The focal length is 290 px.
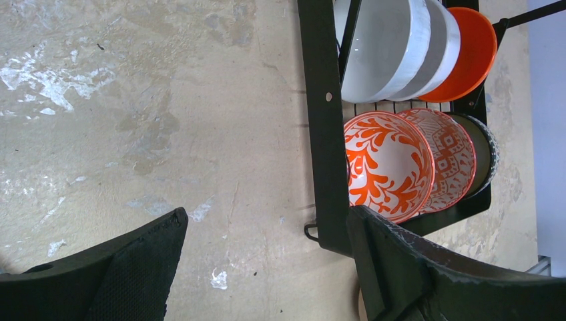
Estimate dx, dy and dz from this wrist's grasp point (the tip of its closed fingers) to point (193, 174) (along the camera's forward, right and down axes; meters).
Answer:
(0.112, -0.078, -0.015)

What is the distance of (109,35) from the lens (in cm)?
22.6

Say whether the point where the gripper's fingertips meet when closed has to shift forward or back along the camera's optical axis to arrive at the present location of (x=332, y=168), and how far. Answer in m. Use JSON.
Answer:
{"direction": "forward", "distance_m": 0.124}

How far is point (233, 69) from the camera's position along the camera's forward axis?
0.922 ft

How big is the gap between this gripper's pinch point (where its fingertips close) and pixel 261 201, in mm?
149

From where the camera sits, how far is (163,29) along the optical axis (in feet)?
0.81

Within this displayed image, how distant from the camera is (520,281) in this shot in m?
0.05

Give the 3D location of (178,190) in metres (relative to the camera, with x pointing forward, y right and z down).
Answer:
(0.253, -0.096, 0.024)

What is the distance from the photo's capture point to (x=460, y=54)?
35.6 cm

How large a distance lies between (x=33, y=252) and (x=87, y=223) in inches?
1.40

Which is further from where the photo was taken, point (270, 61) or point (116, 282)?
point (270, 61)

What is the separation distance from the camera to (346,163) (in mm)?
256

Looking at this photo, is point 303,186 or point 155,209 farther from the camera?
point 303,186

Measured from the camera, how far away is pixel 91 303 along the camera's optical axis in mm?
76

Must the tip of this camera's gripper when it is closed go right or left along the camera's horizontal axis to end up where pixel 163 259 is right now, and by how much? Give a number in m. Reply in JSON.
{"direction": "left", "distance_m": 0.045}

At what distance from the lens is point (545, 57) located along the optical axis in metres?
0.66

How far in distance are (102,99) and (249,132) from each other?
12.7 cm

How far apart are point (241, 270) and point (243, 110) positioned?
159mm

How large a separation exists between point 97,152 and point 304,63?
205mm

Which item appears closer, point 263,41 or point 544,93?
point 263,41

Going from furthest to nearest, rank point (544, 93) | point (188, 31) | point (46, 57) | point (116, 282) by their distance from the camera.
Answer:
point (544, 93), point (188, 31), point (46, 57), point (116, 282)

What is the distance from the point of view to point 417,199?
0.906 ft

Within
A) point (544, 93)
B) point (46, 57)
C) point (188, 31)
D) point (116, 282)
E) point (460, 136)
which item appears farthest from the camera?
point (544, 93)

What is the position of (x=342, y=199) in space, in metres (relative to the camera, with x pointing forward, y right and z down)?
(0.264, 0.051, 0.033)

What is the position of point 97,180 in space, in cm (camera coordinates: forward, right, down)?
(22.1, -14.8, 1.4)

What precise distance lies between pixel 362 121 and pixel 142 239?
250mm

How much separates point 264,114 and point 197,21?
10.5 centimetres
